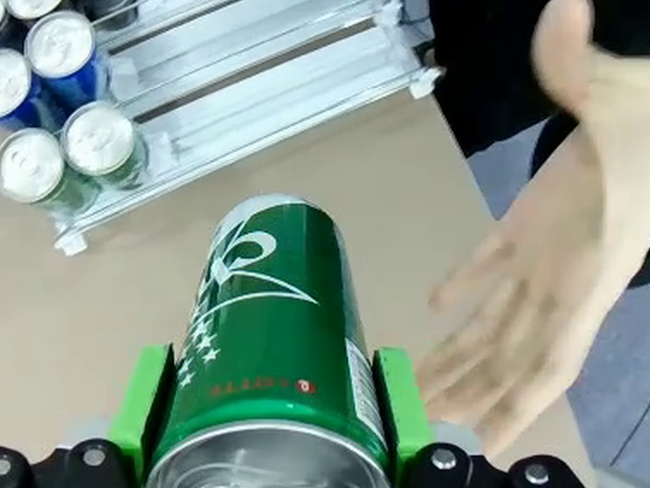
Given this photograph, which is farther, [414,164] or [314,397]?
[414,164]

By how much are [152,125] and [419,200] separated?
0.26 meters

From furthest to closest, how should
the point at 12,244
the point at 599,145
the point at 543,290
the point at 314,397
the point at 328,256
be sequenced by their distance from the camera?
the point at 12,244 > the point at 543,290 > the point at 599,145 > the point at 328,256 > the point at 314,397

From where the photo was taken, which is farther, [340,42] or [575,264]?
[340,42]

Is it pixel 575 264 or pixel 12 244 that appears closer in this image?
pixel 575 264

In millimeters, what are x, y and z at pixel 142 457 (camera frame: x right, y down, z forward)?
(-33, 40, 106)

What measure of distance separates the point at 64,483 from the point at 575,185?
0.25 metres

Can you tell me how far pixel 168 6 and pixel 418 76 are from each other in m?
0.25

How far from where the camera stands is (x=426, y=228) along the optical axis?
58.3 centimetres

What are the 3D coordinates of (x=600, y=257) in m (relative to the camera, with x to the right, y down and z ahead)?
(0.128, 0.007, 0.269)

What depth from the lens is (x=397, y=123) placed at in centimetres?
58.4

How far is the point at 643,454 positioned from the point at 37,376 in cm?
171.3

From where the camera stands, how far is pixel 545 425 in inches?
23.56

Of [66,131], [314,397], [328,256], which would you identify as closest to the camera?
[314,397]

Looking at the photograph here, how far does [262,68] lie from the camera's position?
0.57 m

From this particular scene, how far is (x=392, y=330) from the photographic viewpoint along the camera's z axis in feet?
1.88

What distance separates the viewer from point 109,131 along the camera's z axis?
1.343 ft

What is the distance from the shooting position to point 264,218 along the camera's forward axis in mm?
183

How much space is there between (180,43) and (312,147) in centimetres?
15.9

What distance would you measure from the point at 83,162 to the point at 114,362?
21.1cm

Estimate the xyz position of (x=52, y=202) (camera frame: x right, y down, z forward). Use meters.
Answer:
(-0.198, -0.029, 0.422)

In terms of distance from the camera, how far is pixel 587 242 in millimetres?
274

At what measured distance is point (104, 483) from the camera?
9.5 cm
